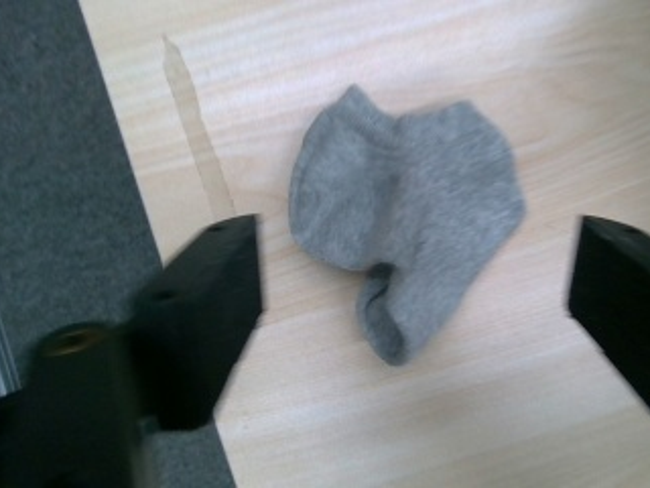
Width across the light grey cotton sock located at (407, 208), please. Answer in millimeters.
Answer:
89 millimeters
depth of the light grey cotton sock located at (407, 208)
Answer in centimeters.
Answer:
16.4 centimeters
